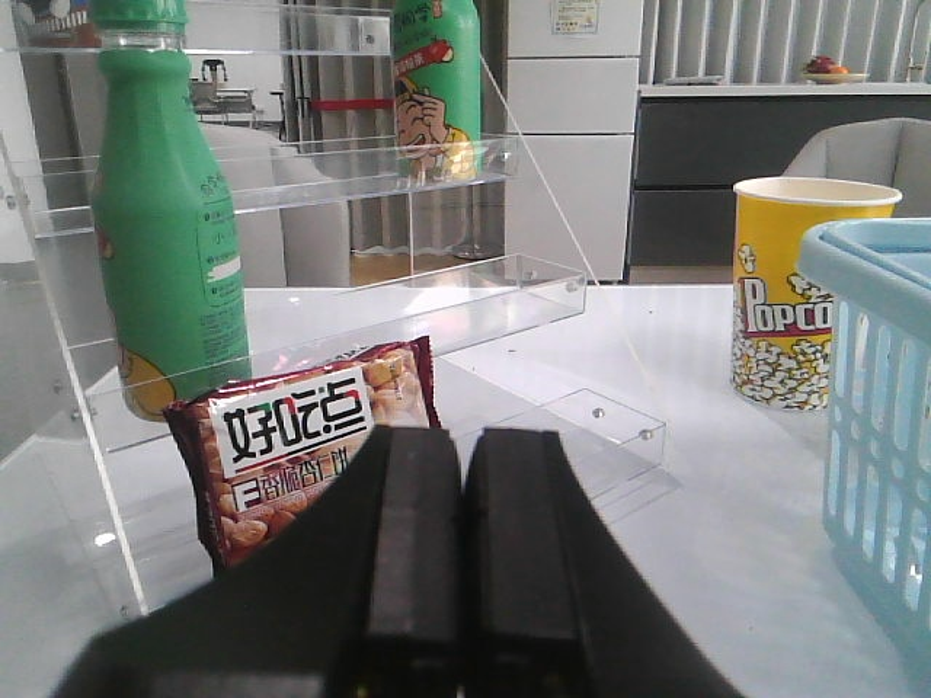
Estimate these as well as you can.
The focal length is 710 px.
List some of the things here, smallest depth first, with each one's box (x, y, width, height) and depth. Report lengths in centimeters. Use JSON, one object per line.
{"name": "green bottle", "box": [90, 0, 159, 419], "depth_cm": 33.3}
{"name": "red snack bag", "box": [164, 337, 275, 234], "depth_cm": 33.8}
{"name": "blue plastic basket", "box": [799, 218, 132, 449], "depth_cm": 35.8}
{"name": "clear acrylic shelf", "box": [0, 359, 678, 338], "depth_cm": 40.9}
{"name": "green bottle", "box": [393, 0, 89, 180], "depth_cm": 49.1}
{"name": "yellow popcorn bucket", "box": [732, 177, 170, 233], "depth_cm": 56.5}
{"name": "gray chair", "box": [784, 118, 147, 99], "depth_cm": 160.2}

